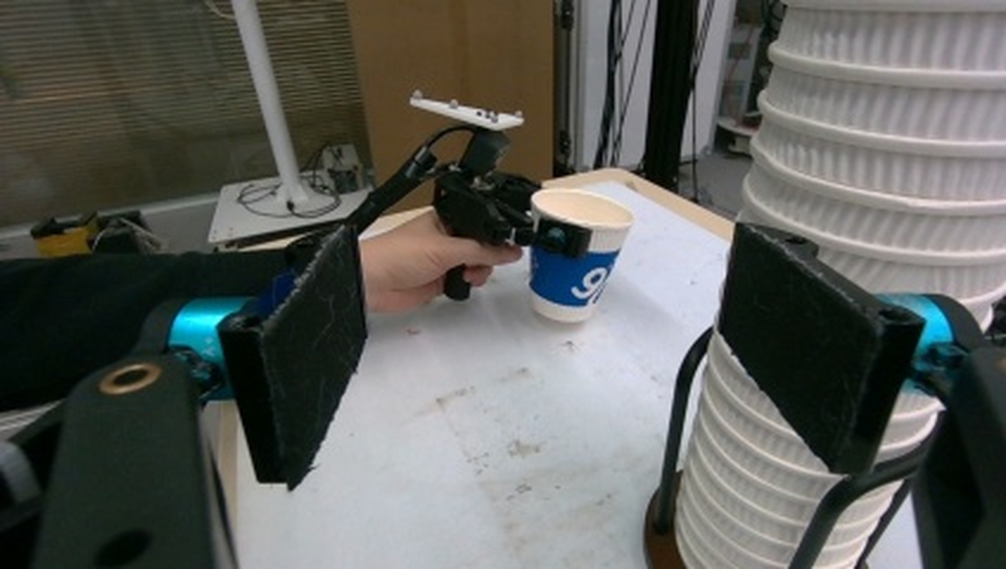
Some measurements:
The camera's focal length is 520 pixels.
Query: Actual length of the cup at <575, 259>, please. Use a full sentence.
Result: Along its longest axis, the cup at <575, 259> measures 0.109 m.
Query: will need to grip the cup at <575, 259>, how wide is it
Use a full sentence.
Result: Side to side, the width of the cup at <575, 259> is about 0.065 m.
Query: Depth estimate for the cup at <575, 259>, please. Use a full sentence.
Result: Measured from the camera, the cup at <575, 259> is 0.388 m away.
